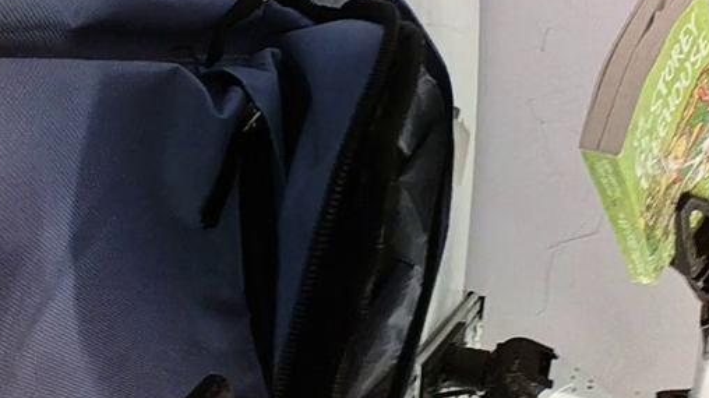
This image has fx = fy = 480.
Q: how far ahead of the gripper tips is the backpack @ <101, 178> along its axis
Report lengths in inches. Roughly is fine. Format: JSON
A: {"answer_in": 2}
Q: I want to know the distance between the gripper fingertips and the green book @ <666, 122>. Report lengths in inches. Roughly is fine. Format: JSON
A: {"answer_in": 10}
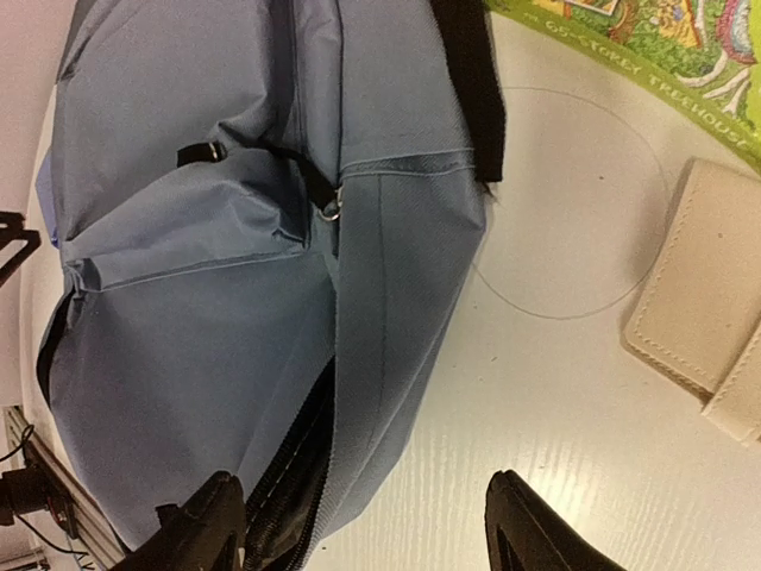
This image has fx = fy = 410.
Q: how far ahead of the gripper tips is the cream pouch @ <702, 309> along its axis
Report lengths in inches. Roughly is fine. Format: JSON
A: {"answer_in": 1}
